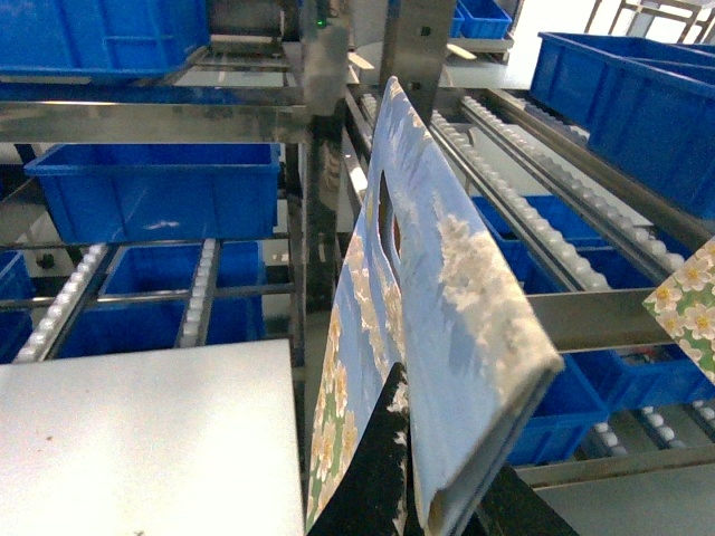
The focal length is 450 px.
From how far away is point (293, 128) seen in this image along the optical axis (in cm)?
44.0

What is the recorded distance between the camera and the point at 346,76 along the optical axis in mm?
433

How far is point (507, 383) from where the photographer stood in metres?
0.060

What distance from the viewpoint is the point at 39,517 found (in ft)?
1.437

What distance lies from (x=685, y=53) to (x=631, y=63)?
37.3 centimetres

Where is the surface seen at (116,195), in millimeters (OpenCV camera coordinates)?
(-486, -156, 865)

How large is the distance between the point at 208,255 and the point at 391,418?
3.052ft

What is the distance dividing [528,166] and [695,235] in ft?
1.246

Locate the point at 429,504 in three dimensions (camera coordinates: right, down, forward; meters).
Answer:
(0.010, 0.037, 0.071)

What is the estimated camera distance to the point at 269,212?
0.946 m

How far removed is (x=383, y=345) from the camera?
0.121 metres

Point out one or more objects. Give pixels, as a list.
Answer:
- flower gift bag (446, 303)

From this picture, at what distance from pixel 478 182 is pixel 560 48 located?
490mm

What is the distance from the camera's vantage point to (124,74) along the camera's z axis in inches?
16.31

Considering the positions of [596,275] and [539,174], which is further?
[539,174]

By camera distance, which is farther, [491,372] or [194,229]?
[194,229]

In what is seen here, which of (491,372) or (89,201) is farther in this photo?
(89,201)

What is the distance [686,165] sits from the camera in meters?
0.687
